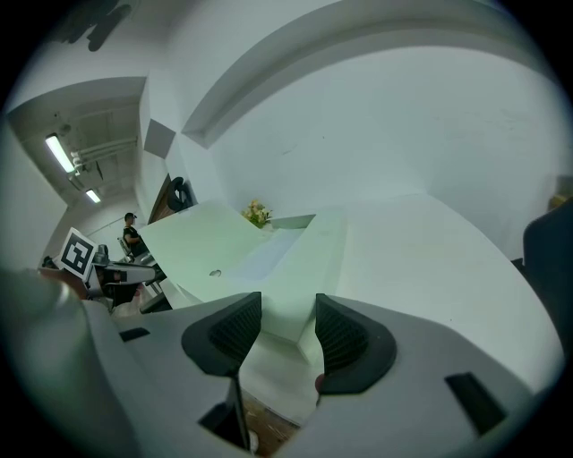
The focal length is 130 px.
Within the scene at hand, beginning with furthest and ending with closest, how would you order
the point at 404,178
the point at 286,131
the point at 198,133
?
the point at 198,133, the point at 286,131, the point at 404,178

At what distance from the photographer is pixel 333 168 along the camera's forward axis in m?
0.51

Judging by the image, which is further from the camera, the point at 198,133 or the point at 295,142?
the point at 198,133

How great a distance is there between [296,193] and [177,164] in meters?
0.86

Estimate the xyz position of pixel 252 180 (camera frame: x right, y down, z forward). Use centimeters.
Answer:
(-19.5, -26.8, 72.6)

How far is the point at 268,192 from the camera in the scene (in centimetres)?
71.2

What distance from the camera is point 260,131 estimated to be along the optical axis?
57.5 centimetres

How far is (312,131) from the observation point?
1.560 feet

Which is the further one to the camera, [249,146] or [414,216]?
[249,146]

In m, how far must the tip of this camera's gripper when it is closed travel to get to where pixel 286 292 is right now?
0.02

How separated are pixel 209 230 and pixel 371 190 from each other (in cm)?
58.7

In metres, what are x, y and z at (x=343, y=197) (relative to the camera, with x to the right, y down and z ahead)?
(0.234, -0.128, 0.537)

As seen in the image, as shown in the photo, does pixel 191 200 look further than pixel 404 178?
Yes

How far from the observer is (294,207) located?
67.7cm

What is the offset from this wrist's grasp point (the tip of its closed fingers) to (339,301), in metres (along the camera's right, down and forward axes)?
(0.047, 0.004, -0.013)

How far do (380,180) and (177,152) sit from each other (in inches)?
45.42

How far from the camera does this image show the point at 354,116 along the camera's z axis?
0.38 meters

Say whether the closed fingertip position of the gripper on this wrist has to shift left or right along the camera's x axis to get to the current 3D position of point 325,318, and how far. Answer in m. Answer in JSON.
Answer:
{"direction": "right", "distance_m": 0.037}

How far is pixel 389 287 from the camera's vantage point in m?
0.14

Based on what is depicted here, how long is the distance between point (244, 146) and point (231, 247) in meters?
0.58

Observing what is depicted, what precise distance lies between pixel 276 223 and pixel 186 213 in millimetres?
296

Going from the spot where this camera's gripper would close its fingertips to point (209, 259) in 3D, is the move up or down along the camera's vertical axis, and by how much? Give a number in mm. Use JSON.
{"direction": "down", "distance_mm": 23}

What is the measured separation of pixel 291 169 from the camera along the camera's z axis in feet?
1.95

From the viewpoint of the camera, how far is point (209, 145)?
768 mm

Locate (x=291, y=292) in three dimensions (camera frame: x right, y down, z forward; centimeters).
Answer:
(0.4, 6.0, 12.0)

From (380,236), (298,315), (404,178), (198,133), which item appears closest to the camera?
(298,315)

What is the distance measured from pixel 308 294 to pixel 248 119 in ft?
2.61
